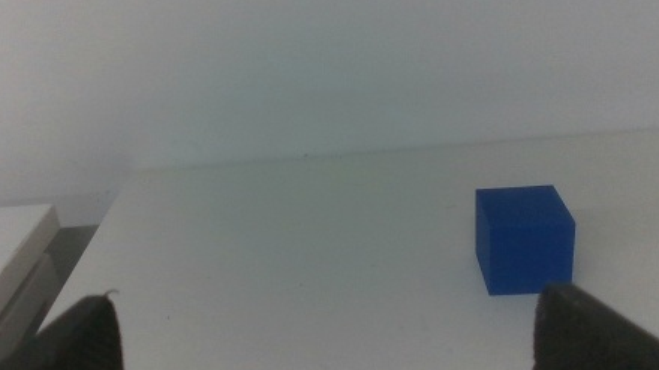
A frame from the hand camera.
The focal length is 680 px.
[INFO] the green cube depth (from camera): no green cube in this image
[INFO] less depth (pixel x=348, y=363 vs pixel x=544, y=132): pixel x=348, y=363
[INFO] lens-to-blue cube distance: 404 millimetres
